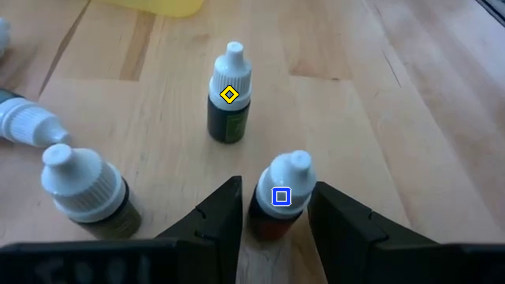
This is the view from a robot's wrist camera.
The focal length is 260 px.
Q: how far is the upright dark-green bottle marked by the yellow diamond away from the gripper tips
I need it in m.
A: 0.045 m
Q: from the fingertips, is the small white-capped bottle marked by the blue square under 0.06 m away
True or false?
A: True
